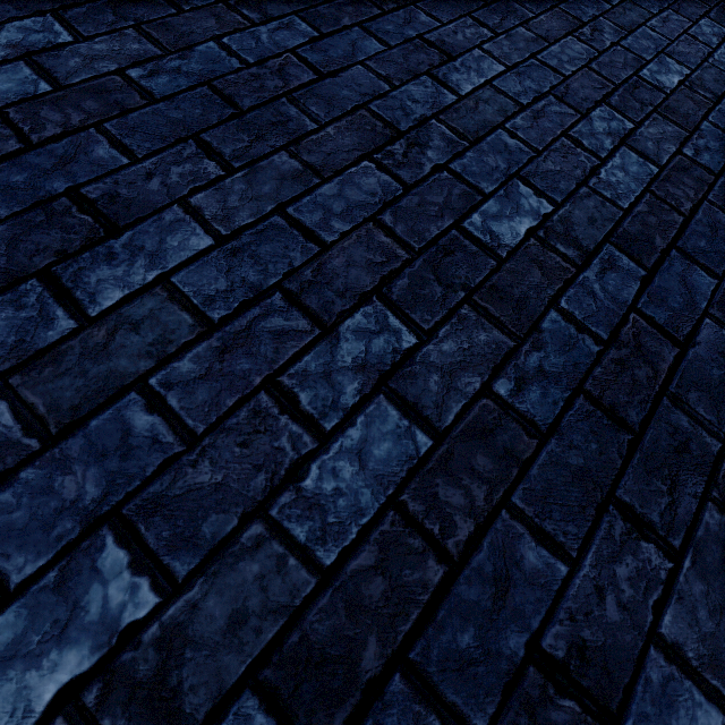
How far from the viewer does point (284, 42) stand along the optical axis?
54.0 inches

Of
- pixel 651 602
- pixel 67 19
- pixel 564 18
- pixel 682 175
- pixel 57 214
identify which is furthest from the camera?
pixel 564 18

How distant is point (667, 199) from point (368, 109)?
3.80ft

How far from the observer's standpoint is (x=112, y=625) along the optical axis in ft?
2.01

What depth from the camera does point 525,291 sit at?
106 cm

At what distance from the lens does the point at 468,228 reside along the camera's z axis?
1.13m

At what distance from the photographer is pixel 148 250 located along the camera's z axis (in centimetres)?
91

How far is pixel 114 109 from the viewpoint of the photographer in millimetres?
1093

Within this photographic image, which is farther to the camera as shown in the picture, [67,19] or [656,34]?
[656,34]

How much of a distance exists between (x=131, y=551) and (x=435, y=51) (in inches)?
78.4

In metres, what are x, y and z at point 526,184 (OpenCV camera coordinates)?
(0.57, -0.62, 1.26)

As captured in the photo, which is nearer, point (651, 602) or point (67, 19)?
point (651, 602)

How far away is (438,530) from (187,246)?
912 millimetres

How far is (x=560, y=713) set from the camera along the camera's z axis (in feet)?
2.17

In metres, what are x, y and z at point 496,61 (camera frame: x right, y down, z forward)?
(0.58, -1.30, 1.56)

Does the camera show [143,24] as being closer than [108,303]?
No

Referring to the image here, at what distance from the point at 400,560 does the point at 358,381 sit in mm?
386

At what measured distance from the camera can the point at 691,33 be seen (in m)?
2.03

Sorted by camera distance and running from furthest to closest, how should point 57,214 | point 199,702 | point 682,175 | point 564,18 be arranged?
point 564,18 > point 682,175 > point 57,214 > point 199,702

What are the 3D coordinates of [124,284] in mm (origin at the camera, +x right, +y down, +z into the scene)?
(-570, -185, 866)

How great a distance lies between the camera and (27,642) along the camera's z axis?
1.92 ft

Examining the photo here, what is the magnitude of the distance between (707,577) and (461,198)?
116 cm

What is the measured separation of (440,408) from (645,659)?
63 centimetres
